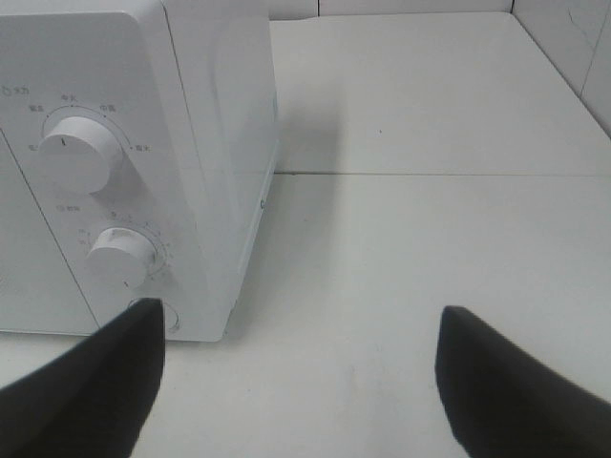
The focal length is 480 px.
Query: On which side should I place a label so it sits over the round button located at (x=81, y=153), right or left?
A: left B: right
Result: A
Query: A hand reaching in from which edge of the photo is more likely to knock the round button located at (x=81, y=153), left or right?
A: left B: right
Result: A
